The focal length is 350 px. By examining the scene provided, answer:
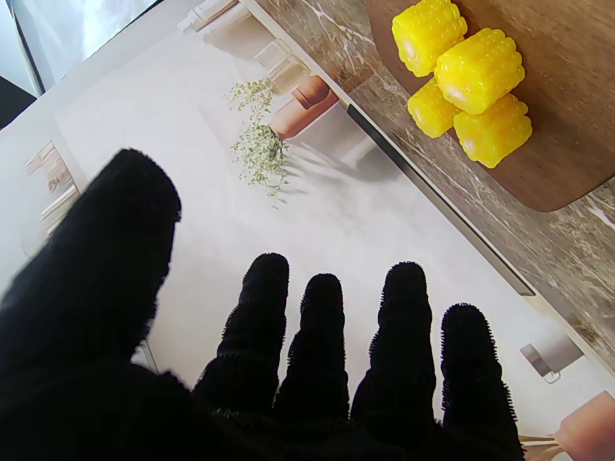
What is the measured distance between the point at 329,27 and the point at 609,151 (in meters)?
0.370

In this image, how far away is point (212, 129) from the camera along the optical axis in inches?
33.83

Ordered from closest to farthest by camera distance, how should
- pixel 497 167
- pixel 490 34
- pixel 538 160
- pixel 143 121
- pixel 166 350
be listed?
pixel 490 34
pixel 538 160
pixel 497 167
pixel 166 350
pixel 143 121

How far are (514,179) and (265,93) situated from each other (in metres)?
0.652

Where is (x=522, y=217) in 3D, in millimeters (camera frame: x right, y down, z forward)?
(230, -14, 388)

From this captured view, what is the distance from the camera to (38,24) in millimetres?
2238

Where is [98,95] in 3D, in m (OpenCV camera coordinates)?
(-0.621, -0.403, 1.009)

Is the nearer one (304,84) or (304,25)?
(304,25)

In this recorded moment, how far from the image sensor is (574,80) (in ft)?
0.664

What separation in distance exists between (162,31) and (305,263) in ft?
2.718

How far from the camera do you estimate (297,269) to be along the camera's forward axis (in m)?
0.707

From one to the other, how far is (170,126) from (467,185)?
74.5cm

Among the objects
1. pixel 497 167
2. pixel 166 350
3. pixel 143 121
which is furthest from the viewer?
pixel 143 121

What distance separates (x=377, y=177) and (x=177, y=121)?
21.41 inches

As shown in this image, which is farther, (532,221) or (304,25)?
(304,25)

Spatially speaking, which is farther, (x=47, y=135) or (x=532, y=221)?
(x=47, y=135)

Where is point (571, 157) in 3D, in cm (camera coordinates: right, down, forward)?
(17.8, -4.9, 24.5)

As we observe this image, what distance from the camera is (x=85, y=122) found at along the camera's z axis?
3.256 feet

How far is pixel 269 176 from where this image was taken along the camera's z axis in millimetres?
782

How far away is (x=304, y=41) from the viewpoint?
0.601m

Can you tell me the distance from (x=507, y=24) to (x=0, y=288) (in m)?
1.214

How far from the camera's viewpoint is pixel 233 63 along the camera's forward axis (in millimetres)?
894

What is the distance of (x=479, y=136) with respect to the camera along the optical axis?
255mm
